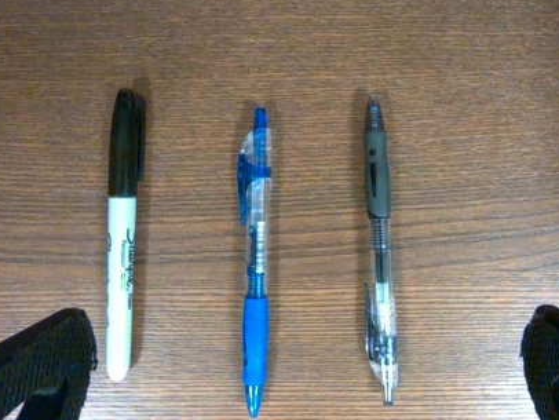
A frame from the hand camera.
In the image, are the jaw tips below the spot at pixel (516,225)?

Yes.

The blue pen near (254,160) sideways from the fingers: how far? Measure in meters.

Approximately 0.028 meters to the left.

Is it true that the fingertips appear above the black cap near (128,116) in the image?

No.

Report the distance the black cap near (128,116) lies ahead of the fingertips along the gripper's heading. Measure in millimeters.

126 millimeters ahead.

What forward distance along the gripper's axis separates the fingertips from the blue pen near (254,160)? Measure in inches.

Something like 4.7 inches.

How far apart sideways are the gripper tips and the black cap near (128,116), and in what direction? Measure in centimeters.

8.6 centimeters to the left, more or less.

